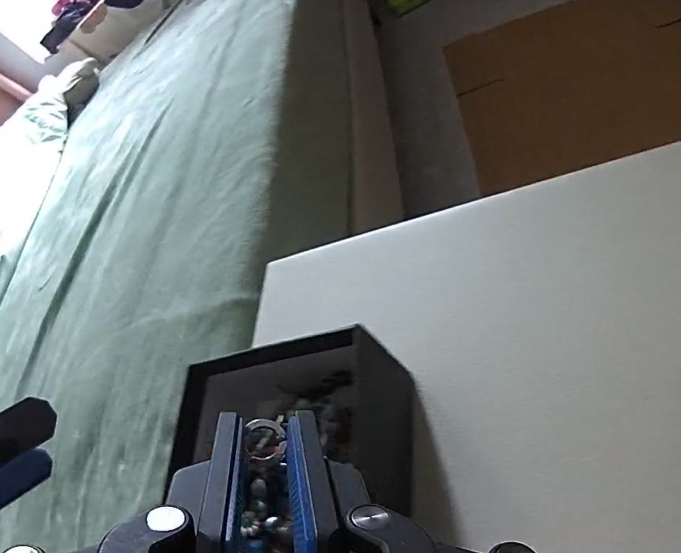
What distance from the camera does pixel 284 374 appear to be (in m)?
0.228

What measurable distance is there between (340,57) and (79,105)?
102.5 centimetres

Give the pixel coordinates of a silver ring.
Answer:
(277,435)

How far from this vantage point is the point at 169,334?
0.356 meters

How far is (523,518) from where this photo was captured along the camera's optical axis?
16.5 centimetres

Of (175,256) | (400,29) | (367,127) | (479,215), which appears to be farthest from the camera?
(400,29)

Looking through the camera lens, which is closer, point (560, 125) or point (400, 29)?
point (560, 125)

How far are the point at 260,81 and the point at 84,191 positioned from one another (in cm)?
41.1

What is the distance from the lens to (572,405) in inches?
7.10

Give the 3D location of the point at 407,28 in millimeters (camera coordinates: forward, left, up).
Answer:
(1268, -223, 735)

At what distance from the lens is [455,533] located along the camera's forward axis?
176 millimetres

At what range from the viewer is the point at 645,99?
2.325 feet

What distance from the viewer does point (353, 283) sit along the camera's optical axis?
28.4 cm

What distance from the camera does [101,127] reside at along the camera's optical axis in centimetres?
94.9

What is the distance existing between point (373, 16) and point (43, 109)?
1.079m

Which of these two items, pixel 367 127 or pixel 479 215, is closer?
pixel 479 215

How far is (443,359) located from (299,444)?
0.138 m

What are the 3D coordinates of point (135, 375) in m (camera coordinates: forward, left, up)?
(0.353, 0.165, -0.080)
